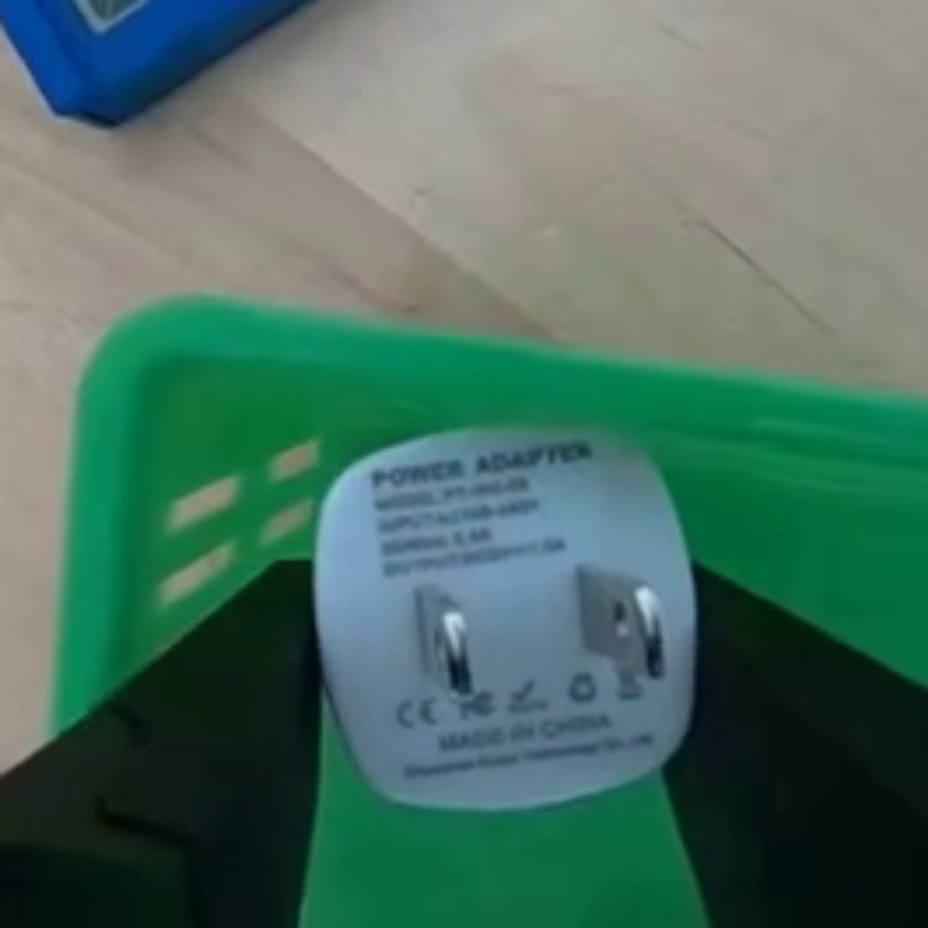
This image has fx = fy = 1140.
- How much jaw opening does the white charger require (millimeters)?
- 30mm, roughly.
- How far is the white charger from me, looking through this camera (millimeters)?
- Maybe 87mm.
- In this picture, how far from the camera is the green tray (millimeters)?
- Estimated at 138mm.
